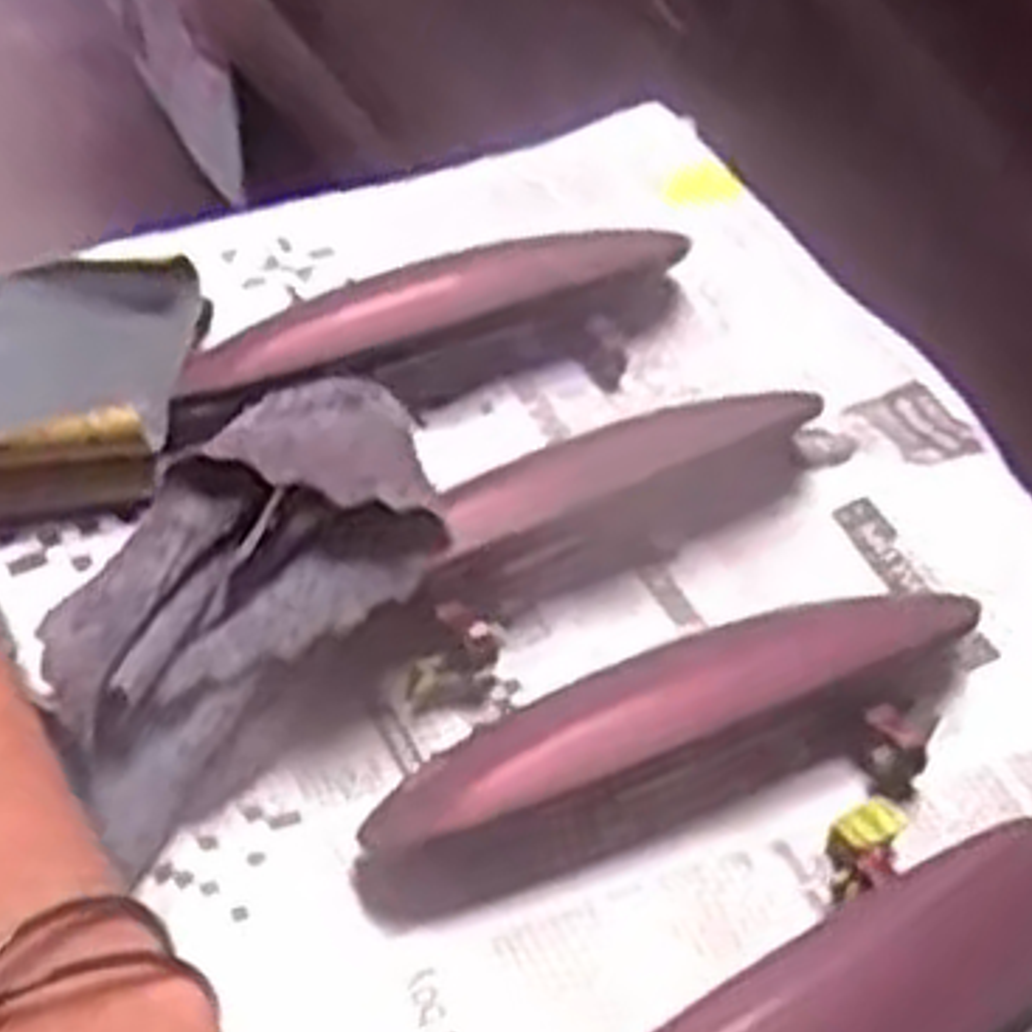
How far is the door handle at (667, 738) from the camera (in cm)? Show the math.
Edge pixels: (358, 868), (975, 604)
Actual span ≈ 16.3 cm
Span in the image = sqrt((975 - 358)^2 + (868 - 604)^2) = 671 px
Focal length ≈ 1940 px
Depth = focal length * actual span / span in the image = 1940 * 16.3 / 671 = 47.1 cm
